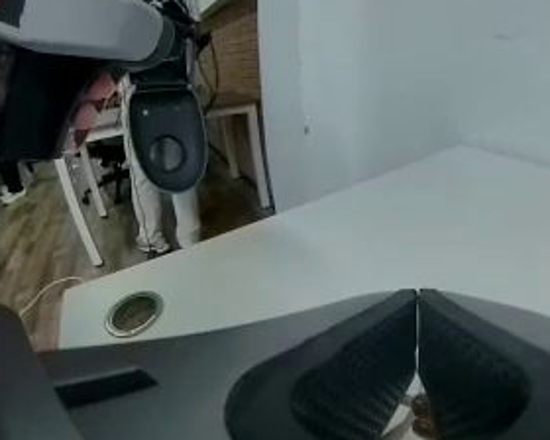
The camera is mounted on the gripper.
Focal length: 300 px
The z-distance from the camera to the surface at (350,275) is 348mm.
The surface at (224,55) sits 2370mm from the camera.
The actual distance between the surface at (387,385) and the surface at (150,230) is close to 1851mm.
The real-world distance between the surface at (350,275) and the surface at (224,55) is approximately 2508mm.
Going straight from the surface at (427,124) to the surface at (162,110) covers 1088mm.
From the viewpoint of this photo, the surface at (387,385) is 94mm away.
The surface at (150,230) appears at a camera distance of 1797mm.
